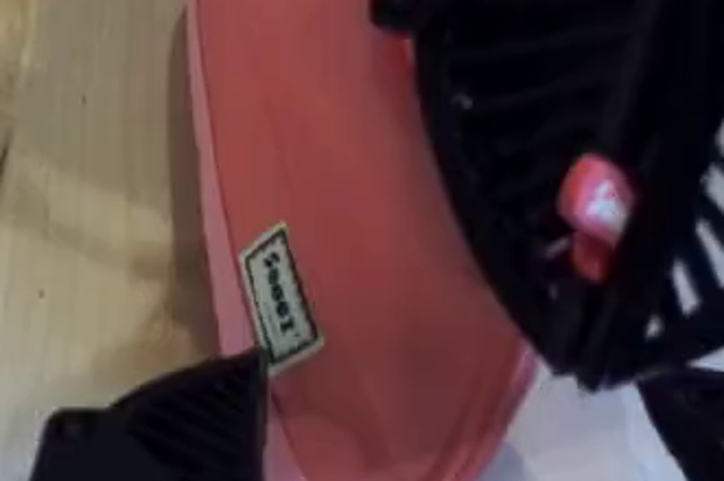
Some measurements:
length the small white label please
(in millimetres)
35 mm or so.
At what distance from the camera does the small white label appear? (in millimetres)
It's about 210 mm away.
